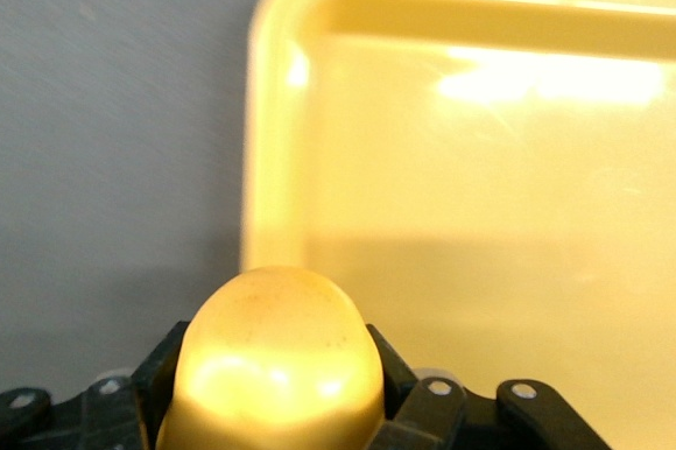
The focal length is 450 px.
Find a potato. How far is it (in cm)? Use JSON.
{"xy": [270, 372], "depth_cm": 11.1}
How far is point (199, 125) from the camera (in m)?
0.200
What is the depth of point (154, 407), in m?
0.117
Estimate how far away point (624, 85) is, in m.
0.219
